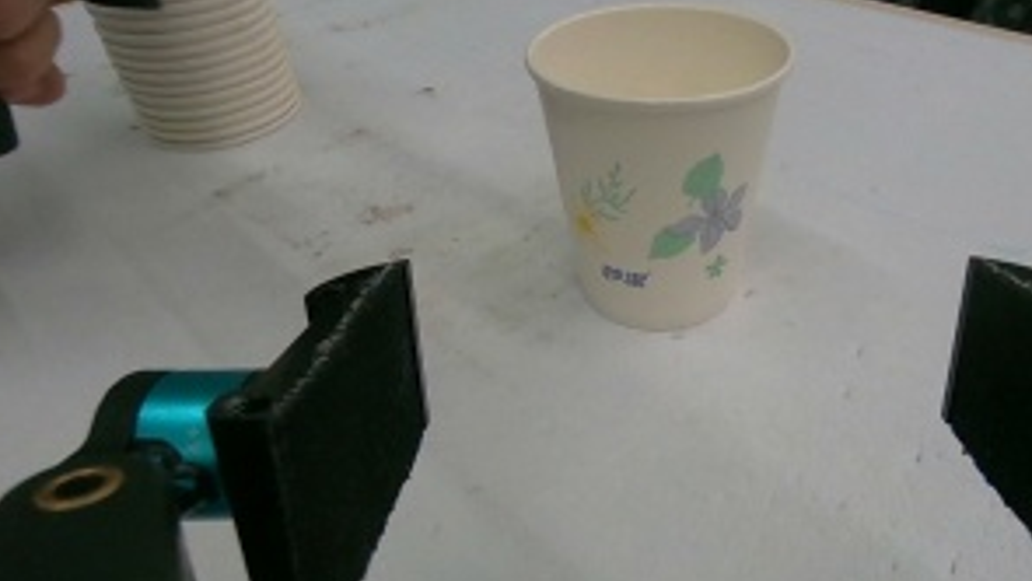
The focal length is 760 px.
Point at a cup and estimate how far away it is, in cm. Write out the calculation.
Position in the image: (659, 78)
Edges: (602, 312), (671, 5)
Size in the image = √((671 - 602)² + (312 - 5)²) = 315 px
Actual size ≈ 9.7 cm
Distance from the camera = focal length × actual size / size in the image = 760 × 9.7 / 315 = 23.4 cm
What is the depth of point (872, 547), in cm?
18.2
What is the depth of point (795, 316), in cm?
24.7
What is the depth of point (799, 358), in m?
0.23
